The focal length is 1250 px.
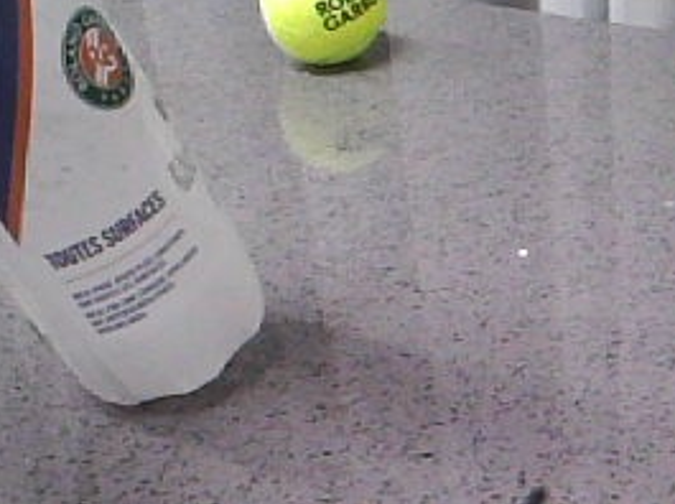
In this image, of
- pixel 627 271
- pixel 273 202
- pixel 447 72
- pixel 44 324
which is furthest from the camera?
pixel 447 72

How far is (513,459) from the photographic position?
39.3 cm

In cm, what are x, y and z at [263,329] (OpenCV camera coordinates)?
(-2.7, 2.9, 47.9)

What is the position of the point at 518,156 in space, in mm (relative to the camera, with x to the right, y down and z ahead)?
(85, -45, 588)

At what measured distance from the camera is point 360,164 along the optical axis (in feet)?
1.96

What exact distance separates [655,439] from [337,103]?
31.9 centimetres

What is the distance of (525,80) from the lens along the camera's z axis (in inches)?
26.29

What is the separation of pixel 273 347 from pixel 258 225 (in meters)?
0.10

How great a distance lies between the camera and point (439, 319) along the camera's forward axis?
1.546ft

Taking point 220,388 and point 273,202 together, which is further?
point 273,202

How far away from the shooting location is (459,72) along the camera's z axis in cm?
68.7

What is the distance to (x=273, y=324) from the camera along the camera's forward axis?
1.579ft

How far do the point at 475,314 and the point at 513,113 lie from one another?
0.628 feet

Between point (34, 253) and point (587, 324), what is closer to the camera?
point (34, 253)

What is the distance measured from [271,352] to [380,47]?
0.31 m

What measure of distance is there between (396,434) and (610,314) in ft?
0.33

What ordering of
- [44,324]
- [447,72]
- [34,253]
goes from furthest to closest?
1. [447,72]
2. [44,324]
3. [34,253]

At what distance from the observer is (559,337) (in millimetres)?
452

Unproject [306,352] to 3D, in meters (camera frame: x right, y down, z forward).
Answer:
(-0.011, 0.037, 0.461)

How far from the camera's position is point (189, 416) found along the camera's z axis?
1.431 ft

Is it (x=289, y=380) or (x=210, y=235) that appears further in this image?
(x=289, y=380)

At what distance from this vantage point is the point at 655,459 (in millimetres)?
385

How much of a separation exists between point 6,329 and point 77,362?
0.264 feet
